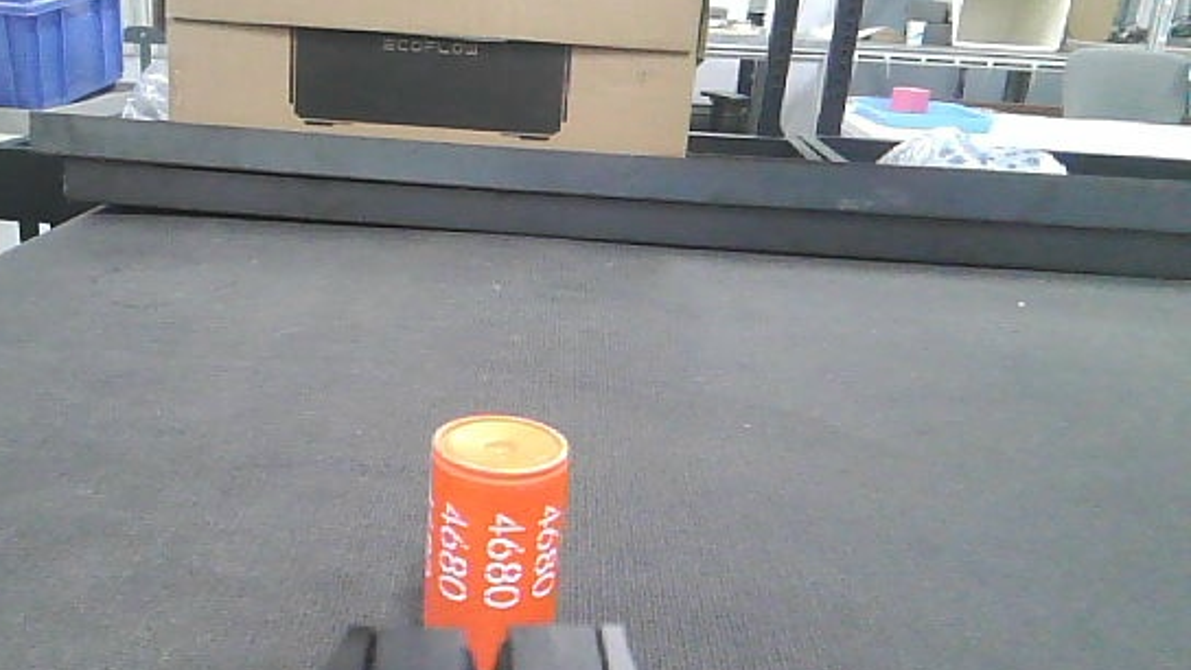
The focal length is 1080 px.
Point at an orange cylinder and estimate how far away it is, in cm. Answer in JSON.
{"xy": [498, 498], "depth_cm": 34.1}
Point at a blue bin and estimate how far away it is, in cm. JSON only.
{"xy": [20, 42], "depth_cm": 146.9}
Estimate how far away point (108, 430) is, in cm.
54.6
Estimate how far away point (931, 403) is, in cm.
63.7
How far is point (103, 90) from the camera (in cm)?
174.5
